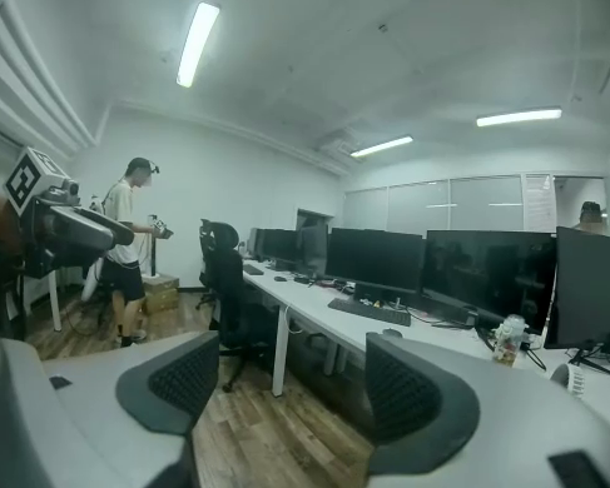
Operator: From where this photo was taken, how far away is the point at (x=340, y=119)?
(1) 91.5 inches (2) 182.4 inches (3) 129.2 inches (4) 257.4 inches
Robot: 3
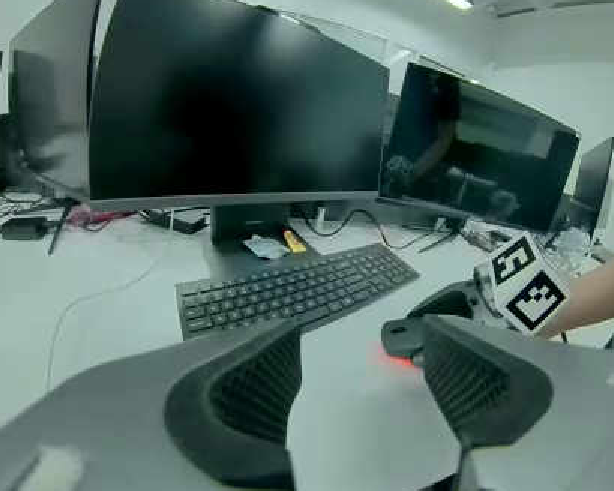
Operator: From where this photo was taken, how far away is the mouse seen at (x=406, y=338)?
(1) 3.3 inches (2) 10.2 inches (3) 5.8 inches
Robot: 2
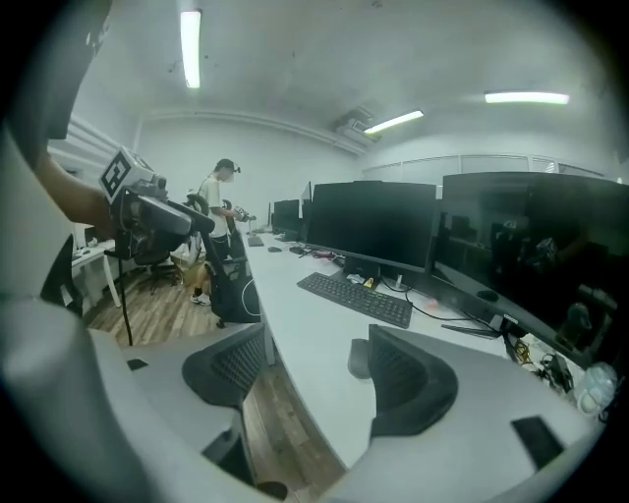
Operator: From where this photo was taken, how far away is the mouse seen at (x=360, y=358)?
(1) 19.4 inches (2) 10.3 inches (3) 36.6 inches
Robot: 2
